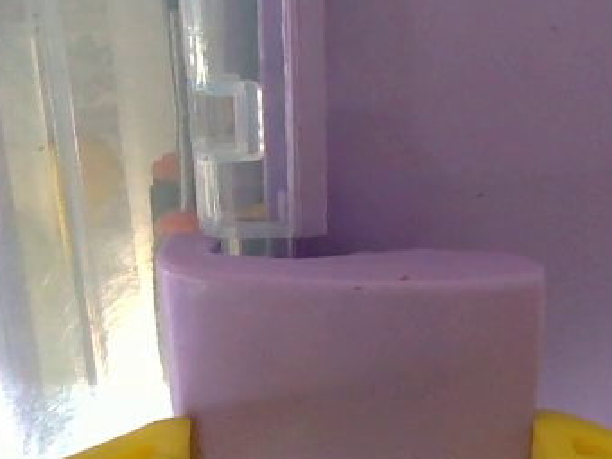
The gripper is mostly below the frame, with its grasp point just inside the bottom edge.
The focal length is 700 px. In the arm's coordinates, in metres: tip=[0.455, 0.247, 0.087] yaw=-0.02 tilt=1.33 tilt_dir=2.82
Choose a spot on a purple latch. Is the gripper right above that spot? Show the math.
Purple latch: at (356, 400)
Where the gripper would land: (360, 450)
Offset right in the picture ≈ 0.009 m
Offset up in the picture ≈ 0.012 m
Picture right, in the arm's axes = (cos(yaw), sin(yaw)) = (cos(-0.02), sin(-0.02)) = (1.000, -0.020)
Picture up, in the arm's axes = (-sin(yaw), cos(yaw)) = (0.020, 1.000)
Move = offset right × picture right + offset up × picture up = 0.009 × (1.000, -0.020) + 0.012 × (0.020, 1.000) = (0.009, 0.012) m
Goal = tip + move = (0.455, 0.247) + (0.009, 0.012) = (0.464, 0.259) m
Distance to move = √(0.009² + 0.012²) = 0.015 m
Lined up (within 0.02 m)? 0.015 < 0.02, so yes
